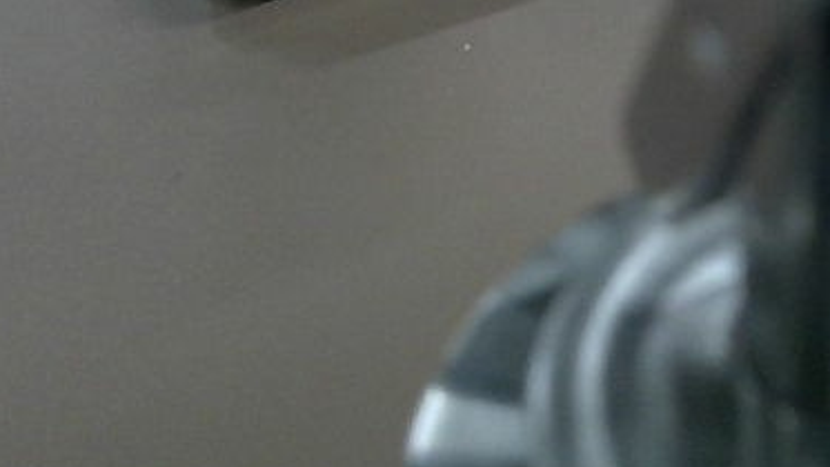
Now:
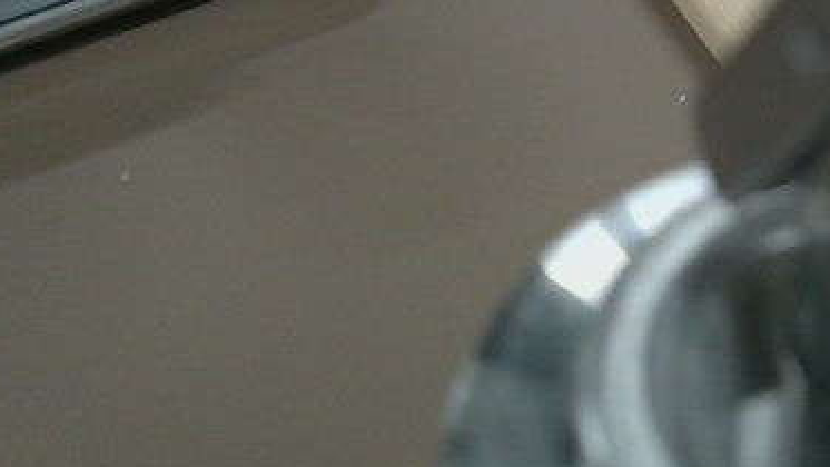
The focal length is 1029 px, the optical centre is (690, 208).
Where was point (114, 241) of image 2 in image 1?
[459, 97]
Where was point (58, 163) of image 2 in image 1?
[404, 40]
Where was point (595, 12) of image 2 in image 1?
out of view
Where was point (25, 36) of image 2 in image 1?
out of view
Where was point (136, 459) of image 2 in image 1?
[491, 271]
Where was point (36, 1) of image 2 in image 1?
out of view
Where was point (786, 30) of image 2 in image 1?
on the gripper
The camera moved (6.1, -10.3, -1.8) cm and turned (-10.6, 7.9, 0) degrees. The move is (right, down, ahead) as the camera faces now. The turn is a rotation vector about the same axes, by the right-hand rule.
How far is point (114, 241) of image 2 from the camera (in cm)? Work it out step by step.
Match in image 1: (459, 97)
Lens distortion: small
Corrected for the turn = (459, 97) rotated by (10.6, -7.9, 0) degrees = (291, -111)
Shift in y = -111 - 241 = -352 px
Pixels from centre = -111 - 208 = -319 px
Depth = (focal length * move down - pixels from centre * move ahead) / shift = (1029 * (-10.3) - (-319) * (-1.8)) / (-352) = (-10598.7 - 574.2) / (-352) = -11172.9 / (-352) = 31.7 cm
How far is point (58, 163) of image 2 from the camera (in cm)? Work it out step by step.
Match in image 1: (404, 40)
Lens distortion: small
Corrected for the turn = (404, 40) rotated by (10.6, -7.9, 0) degrees = (224, -179)
Shift in y = -179 - 163 = -342 px
Pixels from centre = -179 - 208 = -387 px
Depth = (focal length * move down - pixels from centre * move ahead) / shift = (1029 * (-10.3) - (-387) * (-1.8)) / (-342) = (-10598.7 - 696.6) / (-342) = -11295.3 / (-342) = 33.0 cm
